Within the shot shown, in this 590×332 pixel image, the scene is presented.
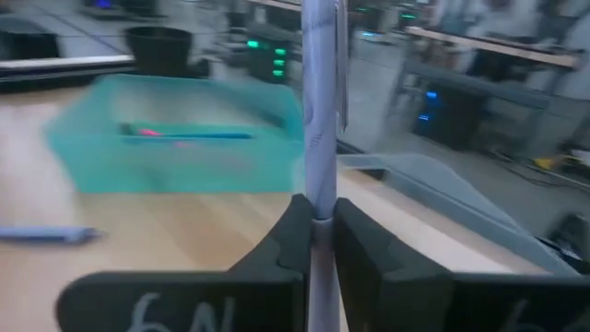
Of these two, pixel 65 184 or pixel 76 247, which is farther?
pixel 65 184

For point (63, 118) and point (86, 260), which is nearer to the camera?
point (86, 260)

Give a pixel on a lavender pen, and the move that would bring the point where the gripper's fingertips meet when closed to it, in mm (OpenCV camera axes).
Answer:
(319, 101), offset (-4, -36, -24)

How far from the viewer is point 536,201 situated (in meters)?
2.010

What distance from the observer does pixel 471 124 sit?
2503 millimetres

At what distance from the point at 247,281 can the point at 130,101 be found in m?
0.452

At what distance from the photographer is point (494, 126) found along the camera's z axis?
9.172 ft

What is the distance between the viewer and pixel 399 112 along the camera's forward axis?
312.7 cm

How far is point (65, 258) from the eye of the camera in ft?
0.777

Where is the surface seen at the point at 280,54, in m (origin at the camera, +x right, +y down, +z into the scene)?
(-0.142, -1.118, 3.038)

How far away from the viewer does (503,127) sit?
107.95 inches

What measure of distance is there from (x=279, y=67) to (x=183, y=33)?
2.654m

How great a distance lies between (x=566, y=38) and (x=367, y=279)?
3445 millimetres

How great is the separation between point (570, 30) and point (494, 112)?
805 millimetres

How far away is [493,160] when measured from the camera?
97.79 inches

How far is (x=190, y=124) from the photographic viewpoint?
17.57 inches

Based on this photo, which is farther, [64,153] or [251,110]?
[251,110]

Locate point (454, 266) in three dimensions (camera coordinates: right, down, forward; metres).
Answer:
(0.148, 0.094, 0.277)
